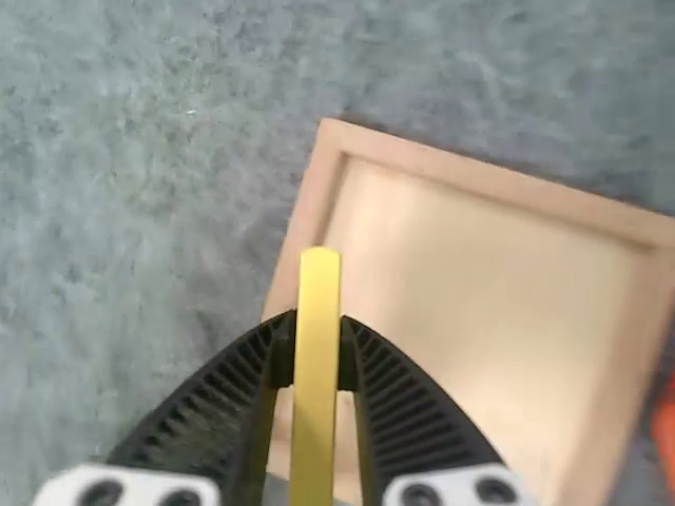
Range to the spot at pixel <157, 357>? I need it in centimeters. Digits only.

18.8

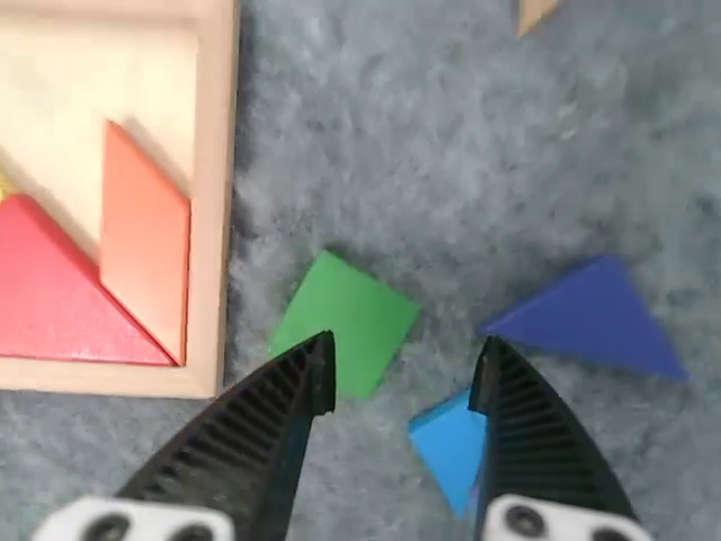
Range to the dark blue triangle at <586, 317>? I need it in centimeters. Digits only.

15.7

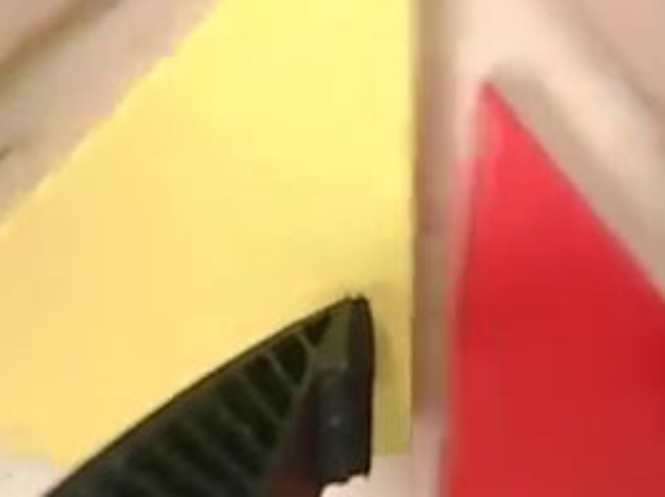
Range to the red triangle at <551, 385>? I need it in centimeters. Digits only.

13.6

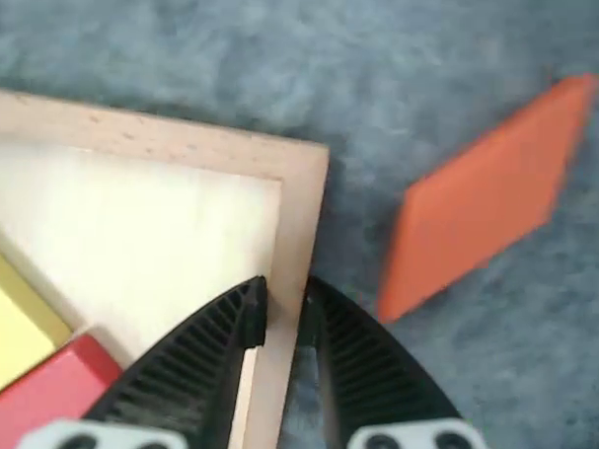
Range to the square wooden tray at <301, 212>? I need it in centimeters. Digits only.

11.1

